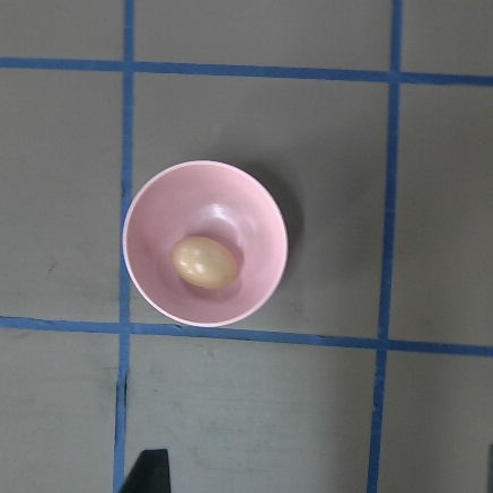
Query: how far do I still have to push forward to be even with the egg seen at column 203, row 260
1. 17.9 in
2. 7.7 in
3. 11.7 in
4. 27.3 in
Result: 3. 11.7 in
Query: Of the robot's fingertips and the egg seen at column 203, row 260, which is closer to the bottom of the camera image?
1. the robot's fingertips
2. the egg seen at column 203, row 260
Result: 1. the robot's fingertips
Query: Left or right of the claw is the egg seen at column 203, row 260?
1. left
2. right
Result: 1. left
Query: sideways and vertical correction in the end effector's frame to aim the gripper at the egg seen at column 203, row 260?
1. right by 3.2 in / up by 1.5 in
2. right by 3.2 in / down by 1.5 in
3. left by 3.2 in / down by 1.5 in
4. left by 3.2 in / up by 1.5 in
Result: 4. left by 3.2 in / up by 1.5 in
